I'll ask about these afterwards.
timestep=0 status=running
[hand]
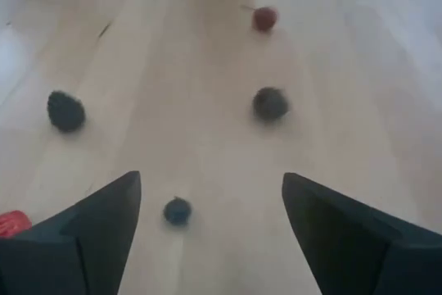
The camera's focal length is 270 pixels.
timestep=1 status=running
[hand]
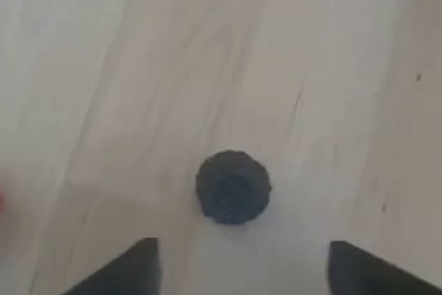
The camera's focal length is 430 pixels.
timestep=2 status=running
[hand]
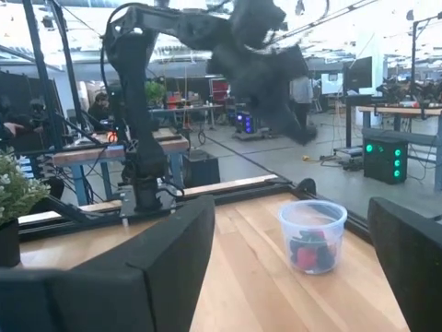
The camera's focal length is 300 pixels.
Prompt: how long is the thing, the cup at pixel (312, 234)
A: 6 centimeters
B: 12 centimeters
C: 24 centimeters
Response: B

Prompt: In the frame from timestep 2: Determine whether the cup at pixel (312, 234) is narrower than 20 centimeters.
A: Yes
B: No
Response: A

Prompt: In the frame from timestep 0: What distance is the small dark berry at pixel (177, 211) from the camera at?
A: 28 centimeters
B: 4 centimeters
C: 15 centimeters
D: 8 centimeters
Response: C

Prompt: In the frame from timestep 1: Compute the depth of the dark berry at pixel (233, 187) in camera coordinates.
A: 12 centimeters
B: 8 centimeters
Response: A

